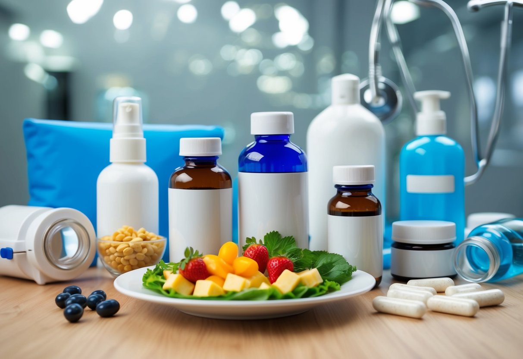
Out of the blue plastic pump bottle @ (433, 169) and the plate of food @ (248, 280), the one that is bigger in person is the plate of food.
Looking through the camera, the blue plastic pump bottle @ (433, 169) is about 33.5in away.
The tall white bottle @ (341, 149) measures 3.1in across.
Along its longest axis, the white plate @ (239, 305) measures 7.9in.
The true width of the blue plastic pump bottle @ (433, 169) is 2.7in.
Seen from the camera, the blue cushion @ (88, 156) lies at a depth of 35.3in.
